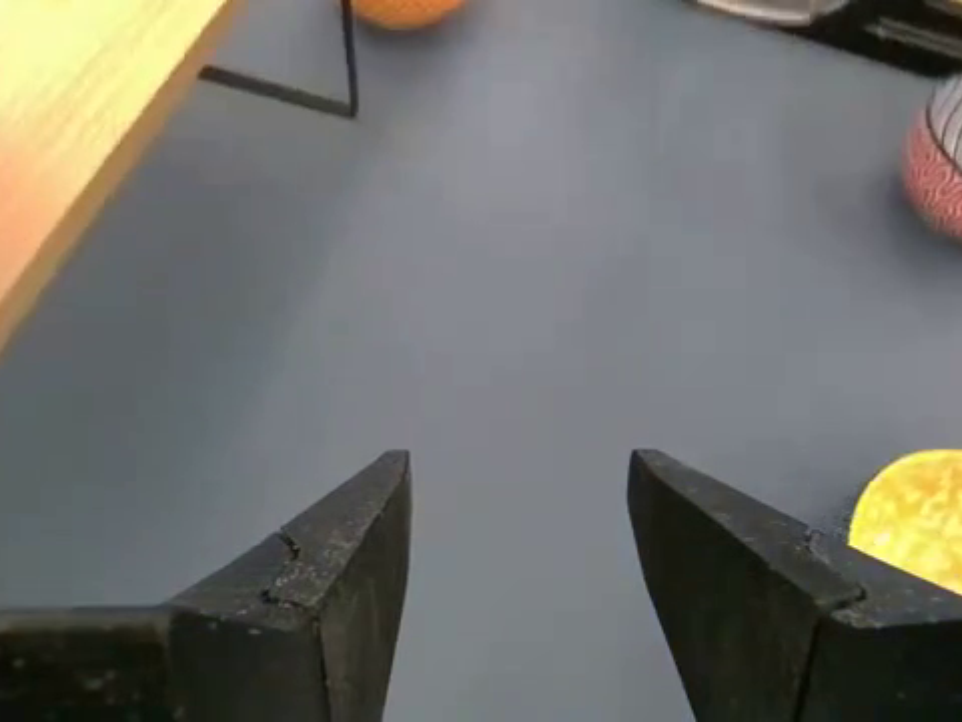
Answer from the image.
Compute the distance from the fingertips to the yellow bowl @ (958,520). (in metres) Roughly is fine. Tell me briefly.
About 0.29 m from the yellow bowl @ (958,520).
